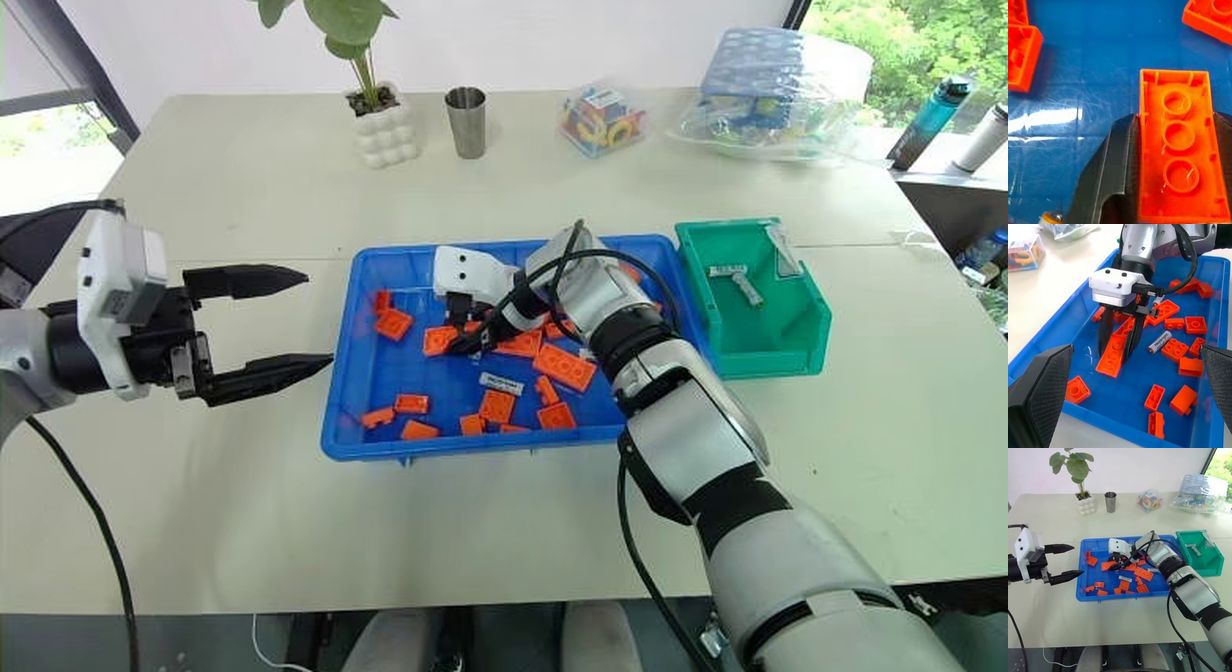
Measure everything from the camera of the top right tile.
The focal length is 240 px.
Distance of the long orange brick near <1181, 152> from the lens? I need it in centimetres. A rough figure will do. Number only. 10
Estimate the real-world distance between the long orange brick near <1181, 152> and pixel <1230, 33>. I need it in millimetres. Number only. 72
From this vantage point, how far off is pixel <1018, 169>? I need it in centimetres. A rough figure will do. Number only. 13
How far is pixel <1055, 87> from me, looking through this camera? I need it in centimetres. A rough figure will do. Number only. 14
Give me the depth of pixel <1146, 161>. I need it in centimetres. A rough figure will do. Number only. 10
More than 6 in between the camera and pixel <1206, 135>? no
